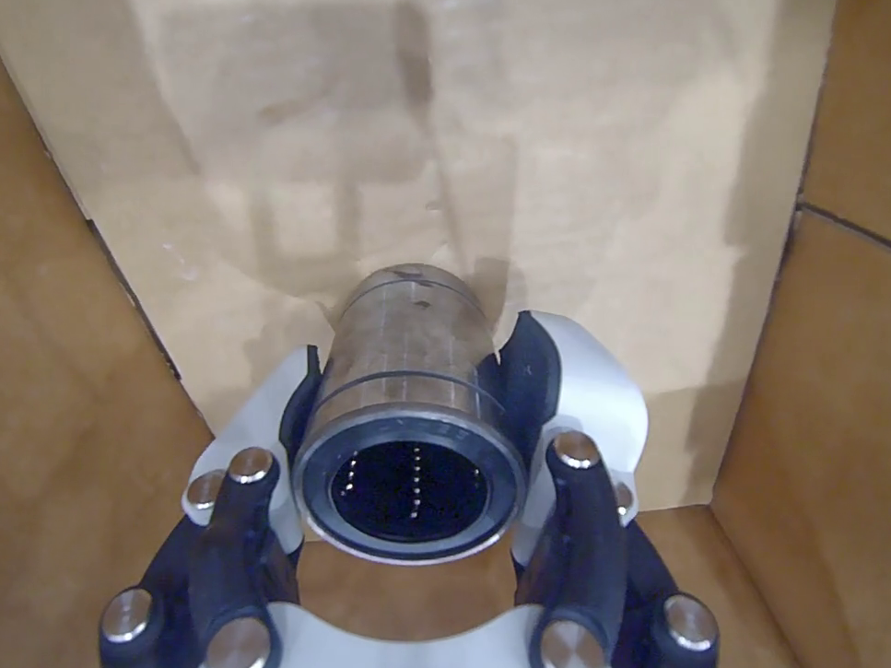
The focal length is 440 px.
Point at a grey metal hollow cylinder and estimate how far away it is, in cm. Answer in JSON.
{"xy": [375, 498], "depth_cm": 10.9}
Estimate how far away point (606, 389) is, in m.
0.094
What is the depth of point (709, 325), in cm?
15.2
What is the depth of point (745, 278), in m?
0.142
